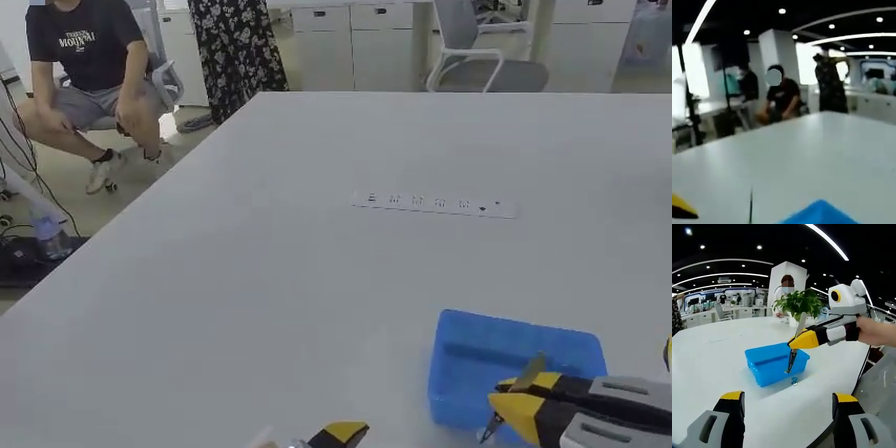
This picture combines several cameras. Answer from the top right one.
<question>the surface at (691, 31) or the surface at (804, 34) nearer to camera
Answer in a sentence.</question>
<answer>For the surface at (691, 31) versus the surface at (804, 34), closer to the camera is the surface at (691, 31).</answer>
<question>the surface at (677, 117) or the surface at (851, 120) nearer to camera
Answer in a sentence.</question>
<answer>For the surface at (677, 117) versus the surface at (851, 120), closer to the camera is the surface at (677, 117).</answer>
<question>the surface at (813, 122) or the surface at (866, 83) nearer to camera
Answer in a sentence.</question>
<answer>For the surface at (813, 122) versus the surface at (866, 83), closer to the camera is the surface at (813, 122).</answer>
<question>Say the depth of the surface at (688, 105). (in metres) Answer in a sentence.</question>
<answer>Judging by eye, the surface at (688, 105) is 0.834 m from the camera.</answer>
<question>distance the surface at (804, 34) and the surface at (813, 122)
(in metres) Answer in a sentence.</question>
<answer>In the real scene, the surface at (804, 34) and the surface at (813, 122) are separated by 4.393 m, point to point.</answer>
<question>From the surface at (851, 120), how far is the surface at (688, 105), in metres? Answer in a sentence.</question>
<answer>Measured point to point, the surface at (851, 120) and the surface at (688, 105) are 0.947 m apart.</answer>
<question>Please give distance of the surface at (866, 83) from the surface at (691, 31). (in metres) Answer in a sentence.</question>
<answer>A straight line from the surface at (866, 83) to the surface at (691, 31) would be 4.896 m long.</answer>
